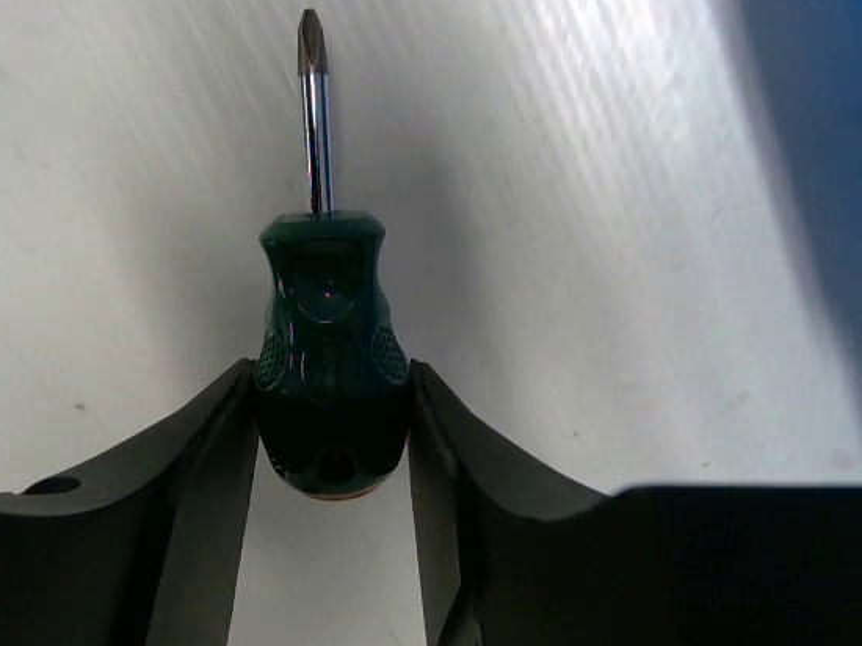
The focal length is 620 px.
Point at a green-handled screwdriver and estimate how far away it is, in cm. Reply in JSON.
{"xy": [326, 308], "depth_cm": 11.6}
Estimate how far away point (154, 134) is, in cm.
15.6
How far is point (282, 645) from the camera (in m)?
0.22
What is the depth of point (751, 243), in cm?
14.2
